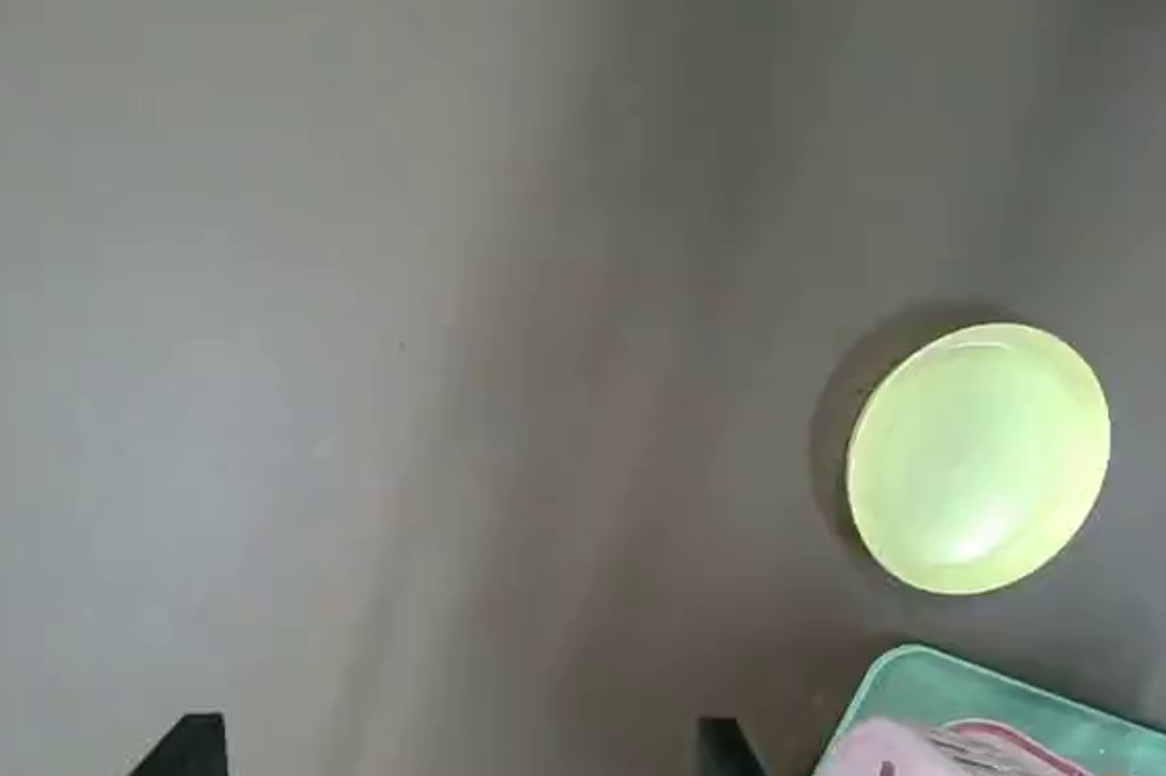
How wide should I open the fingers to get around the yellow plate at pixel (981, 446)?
184 mm
